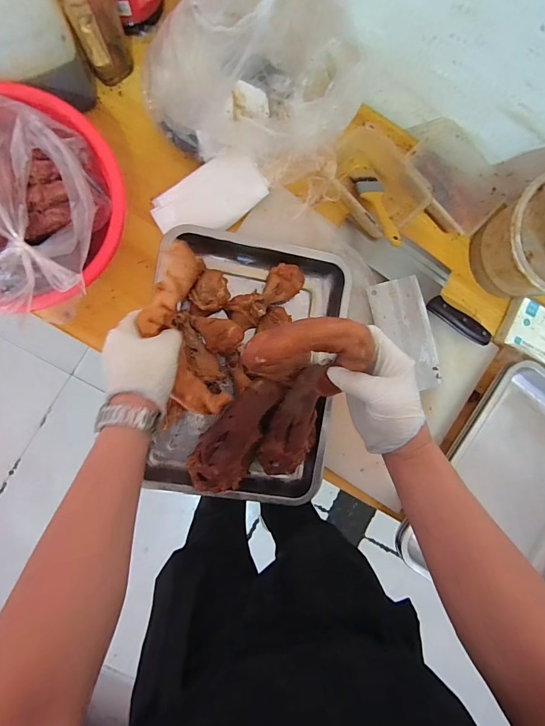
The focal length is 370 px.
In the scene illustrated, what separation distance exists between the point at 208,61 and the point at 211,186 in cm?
18.7

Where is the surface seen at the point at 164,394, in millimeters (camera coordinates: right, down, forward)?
(-115, 34, 397)

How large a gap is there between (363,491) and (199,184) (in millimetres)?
567

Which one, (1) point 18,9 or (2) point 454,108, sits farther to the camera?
(2) point 454,108

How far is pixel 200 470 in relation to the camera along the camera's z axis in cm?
52.3

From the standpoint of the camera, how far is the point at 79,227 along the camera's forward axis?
459mm

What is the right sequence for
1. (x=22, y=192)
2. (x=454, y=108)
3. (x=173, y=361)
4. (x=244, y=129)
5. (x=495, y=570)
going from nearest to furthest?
(x=495, y=570)
(x=173, y=361)
(x=22, y=192)
(x=244, y=129)
(x=454, y=108)

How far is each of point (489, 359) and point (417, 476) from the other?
0.392 metres

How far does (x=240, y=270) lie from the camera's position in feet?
1.940

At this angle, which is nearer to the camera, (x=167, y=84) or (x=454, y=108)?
(x=167, y=84)

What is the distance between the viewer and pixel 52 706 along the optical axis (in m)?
0.257

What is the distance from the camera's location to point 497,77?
0.506 m

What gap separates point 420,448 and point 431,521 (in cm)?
6.8

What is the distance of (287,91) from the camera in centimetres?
55.0

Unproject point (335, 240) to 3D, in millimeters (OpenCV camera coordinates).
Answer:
(103, -200, 603)

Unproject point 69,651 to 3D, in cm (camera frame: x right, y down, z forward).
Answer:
(-15.2, 21.7, 28.0)

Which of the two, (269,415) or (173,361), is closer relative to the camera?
(173,361)

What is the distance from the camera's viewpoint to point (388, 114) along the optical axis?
2.143 feet

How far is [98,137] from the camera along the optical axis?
1.633ft

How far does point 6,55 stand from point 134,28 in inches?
8.86

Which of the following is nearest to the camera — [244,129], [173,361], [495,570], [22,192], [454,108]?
[495,570]

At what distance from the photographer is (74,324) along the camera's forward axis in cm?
58.6

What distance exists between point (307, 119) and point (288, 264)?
196 mm
